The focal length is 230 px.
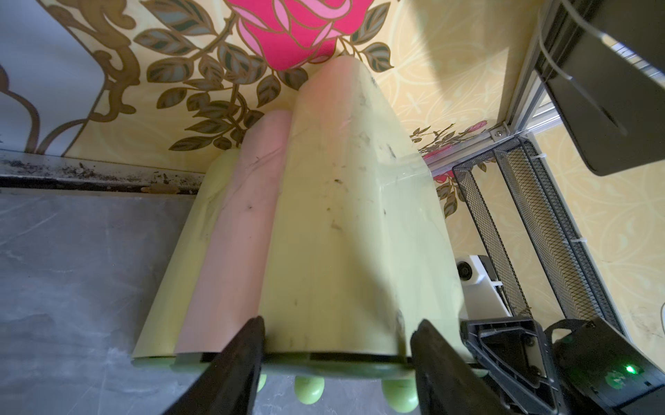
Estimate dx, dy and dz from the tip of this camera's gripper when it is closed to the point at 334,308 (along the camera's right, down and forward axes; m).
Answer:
(0.000, -0.006, 0.006)

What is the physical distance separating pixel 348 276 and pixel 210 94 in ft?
0.621

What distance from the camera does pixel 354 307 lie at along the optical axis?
0.334 ft

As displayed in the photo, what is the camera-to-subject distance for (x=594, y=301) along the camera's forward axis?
43.5 cm

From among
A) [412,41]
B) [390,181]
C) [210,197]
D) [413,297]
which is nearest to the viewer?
[413,297]

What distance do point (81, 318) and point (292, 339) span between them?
0.630ft

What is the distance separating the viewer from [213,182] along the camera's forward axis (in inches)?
9.88

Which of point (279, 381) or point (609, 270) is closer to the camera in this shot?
point (279, 381)

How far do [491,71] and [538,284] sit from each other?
0.458 meters

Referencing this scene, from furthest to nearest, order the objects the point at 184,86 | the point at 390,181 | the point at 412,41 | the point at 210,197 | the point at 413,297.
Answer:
1. the point at 210,197
2. the point at 412,41
3. the point at 184,86
4. the point at 390,181
5. the point at 413,297

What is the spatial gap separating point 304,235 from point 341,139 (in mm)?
64

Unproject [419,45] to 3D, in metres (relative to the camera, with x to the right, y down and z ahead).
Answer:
(0.082, -0.141, 0.223)

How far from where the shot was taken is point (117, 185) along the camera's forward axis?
23.2cm

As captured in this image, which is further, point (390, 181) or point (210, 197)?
point (210, 197)

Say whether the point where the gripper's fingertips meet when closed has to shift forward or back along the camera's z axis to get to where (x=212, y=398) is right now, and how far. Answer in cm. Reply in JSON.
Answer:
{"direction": "back", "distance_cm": 3.6}

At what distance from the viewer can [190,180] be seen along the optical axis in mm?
295

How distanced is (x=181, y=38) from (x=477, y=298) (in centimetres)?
30.2

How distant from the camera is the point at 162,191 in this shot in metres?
0.263

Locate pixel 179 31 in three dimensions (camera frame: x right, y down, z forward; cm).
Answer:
(-9.8, -10.1, 14.7)

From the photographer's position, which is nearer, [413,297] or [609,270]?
[413,297]

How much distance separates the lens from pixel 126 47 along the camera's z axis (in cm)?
14.5

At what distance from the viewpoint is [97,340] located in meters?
0.179

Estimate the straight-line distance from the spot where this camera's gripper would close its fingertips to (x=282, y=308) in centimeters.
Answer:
2.9

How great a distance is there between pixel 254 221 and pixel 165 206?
147 millimetres

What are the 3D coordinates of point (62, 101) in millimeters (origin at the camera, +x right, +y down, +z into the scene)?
(-192, -66, 164)

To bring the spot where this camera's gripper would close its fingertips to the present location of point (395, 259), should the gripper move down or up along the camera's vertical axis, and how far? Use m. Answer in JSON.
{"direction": "up", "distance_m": 0.020}

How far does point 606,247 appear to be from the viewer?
1.507 feet
